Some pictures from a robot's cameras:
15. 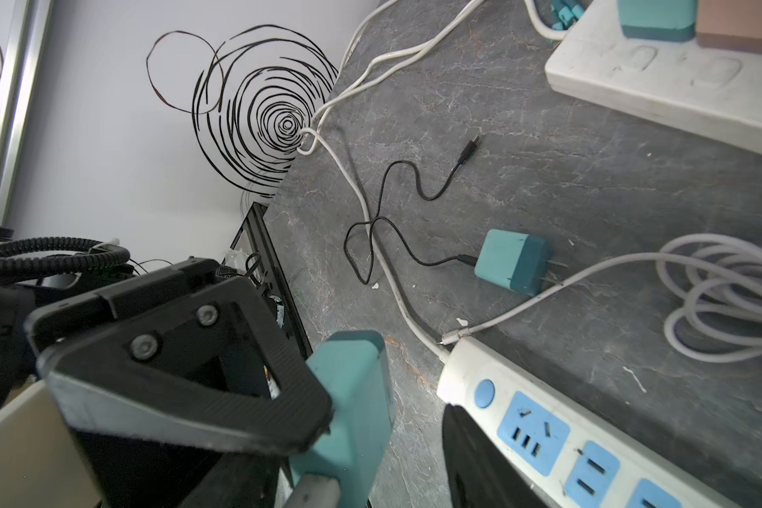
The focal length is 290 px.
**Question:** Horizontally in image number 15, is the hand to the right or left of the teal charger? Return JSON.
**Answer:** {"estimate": "left"}

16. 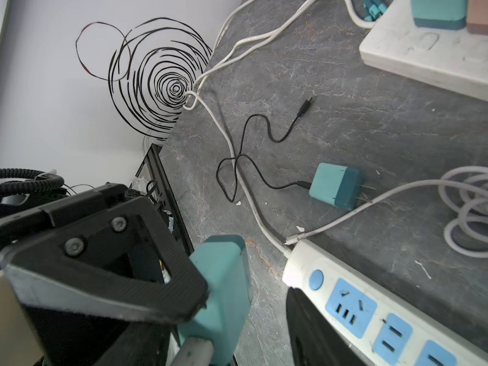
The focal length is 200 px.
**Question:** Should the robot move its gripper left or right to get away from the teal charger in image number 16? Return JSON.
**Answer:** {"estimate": "left"}

